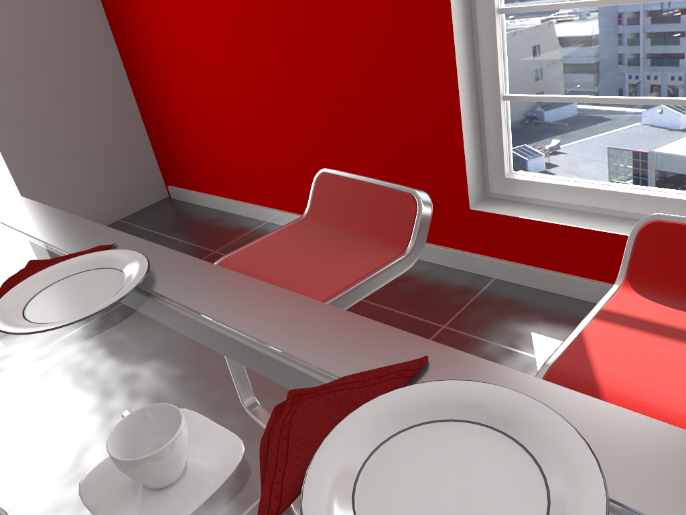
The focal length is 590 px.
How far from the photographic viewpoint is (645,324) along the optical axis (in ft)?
3.14

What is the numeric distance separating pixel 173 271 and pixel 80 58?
3310mm

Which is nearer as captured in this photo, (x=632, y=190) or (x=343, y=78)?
(x=632, y=190)

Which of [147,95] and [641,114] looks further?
[147,95]

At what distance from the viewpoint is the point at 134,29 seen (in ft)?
11.5

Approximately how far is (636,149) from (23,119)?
3.22m

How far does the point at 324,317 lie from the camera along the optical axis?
672mm

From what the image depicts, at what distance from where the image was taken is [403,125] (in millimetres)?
2487

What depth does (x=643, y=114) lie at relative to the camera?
195 centimetres

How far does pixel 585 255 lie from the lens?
7.19ft

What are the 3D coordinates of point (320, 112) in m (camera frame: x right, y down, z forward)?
(-0.11, -0.68, 2.79)

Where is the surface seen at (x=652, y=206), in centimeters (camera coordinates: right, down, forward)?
(107, -18, 205)

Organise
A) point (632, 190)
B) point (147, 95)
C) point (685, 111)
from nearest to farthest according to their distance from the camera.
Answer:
1. point (685, 111)
2. point (632, 190)
3. point (147, 95)

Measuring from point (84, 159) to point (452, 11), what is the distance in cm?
262

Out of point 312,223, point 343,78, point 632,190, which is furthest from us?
point 343,78

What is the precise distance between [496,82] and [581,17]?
38cm

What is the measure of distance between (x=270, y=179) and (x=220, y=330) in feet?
8.81

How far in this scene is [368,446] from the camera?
1.59 feet

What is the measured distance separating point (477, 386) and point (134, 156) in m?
3.88

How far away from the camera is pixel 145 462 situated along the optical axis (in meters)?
0.45

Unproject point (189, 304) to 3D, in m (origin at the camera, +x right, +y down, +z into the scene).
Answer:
(-0.19, 0.06, 0.76)

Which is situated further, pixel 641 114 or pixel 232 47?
pixel 232 47

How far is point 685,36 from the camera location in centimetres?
177
